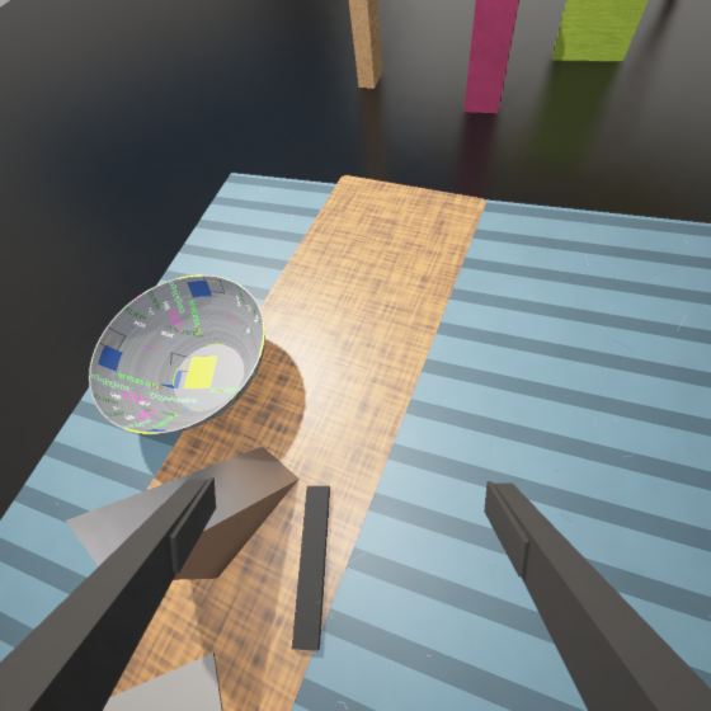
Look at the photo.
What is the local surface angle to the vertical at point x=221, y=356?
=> around 90°
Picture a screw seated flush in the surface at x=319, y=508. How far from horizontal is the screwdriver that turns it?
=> around 90°
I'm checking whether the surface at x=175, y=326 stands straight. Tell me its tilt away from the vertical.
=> around 39°
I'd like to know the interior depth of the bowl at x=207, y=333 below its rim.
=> around 6.7 centimetres
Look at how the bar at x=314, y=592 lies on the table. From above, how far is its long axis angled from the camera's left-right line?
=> around 88°
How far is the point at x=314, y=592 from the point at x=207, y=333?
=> around 28.8 centimetres
